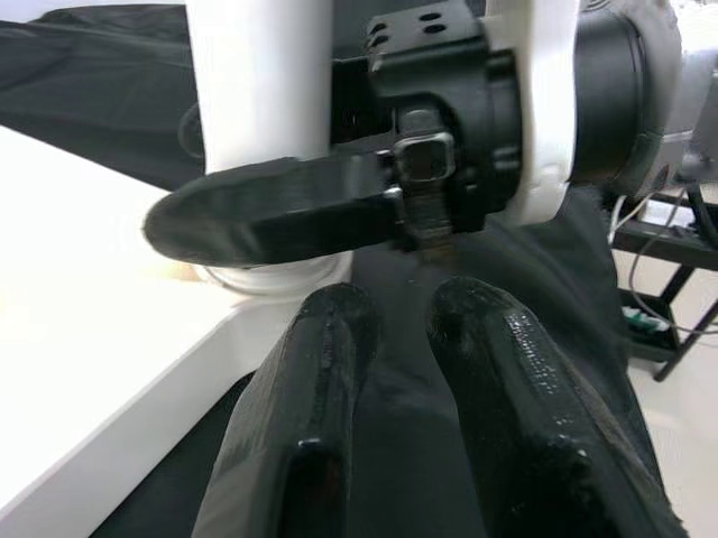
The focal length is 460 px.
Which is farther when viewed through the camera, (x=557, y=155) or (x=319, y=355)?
(x=557, y=155)

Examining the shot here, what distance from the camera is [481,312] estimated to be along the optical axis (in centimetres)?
7.7

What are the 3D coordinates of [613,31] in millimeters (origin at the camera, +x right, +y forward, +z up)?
(58, 105, 55)

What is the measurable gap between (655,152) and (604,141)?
0.039 feet

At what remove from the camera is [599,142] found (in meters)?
0.109

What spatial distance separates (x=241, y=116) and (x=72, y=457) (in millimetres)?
93

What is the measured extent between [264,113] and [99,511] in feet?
0.377

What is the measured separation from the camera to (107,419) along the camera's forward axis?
11.2 centimetres

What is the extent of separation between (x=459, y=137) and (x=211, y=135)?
2.69 inches

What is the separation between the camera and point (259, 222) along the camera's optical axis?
0.333 ft

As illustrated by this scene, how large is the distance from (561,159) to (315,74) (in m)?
0.066

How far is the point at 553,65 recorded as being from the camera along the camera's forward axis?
99 millimetres

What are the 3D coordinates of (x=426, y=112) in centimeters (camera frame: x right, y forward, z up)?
(1.5, 10.5, 3.6)

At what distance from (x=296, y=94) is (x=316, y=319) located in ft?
0.221

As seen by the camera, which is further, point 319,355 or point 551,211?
point 551,211

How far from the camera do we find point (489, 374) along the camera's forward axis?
66mm

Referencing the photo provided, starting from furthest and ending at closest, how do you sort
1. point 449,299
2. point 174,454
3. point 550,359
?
1. point 174,454
2. point 449,299
3. point 550,359

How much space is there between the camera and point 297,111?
0.122 m

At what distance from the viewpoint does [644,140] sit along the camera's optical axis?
0.108 m

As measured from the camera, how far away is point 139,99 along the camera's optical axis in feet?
1.045

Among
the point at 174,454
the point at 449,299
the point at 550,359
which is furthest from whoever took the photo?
the point at 174,454

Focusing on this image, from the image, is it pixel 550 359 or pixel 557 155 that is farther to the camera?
pixel 557 155

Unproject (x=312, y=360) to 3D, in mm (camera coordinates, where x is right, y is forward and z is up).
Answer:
(-7, 66, -14)
